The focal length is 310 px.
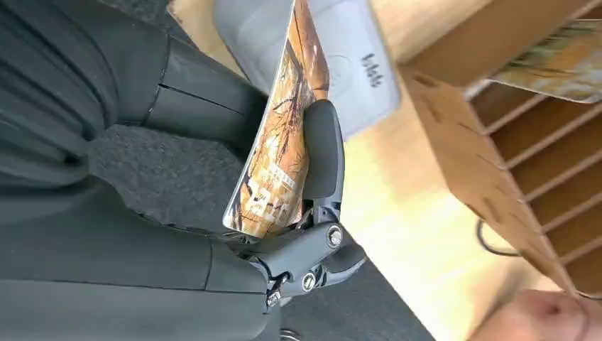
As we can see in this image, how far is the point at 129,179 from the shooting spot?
107.8 cm

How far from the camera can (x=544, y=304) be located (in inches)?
14.80

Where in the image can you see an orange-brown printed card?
[283, 135]

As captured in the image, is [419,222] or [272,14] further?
[419,222]

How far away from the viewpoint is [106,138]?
3.225 ft

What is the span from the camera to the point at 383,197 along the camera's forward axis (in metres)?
0.304

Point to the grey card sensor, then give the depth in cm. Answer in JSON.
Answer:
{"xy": [355, 57], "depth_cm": 20.0}

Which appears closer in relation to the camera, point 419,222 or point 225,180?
point 419,222

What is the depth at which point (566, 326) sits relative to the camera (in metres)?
0.352

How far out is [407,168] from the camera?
0.292 metres

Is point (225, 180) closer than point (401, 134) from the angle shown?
No

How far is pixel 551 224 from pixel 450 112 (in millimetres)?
95

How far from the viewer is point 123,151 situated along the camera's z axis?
101.9cm

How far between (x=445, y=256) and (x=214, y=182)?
93.3 centimetres

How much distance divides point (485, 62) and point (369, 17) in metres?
0.076

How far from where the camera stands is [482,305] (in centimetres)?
45.9

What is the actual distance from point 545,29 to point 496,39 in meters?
0.026

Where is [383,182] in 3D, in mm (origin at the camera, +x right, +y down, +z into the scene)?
(79, 9, 294)

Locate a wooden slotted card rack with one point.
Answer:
[497, 142]

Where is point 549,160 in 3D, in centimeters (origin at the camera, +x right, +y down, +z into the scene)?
(16.1, -0.8, 19.7)
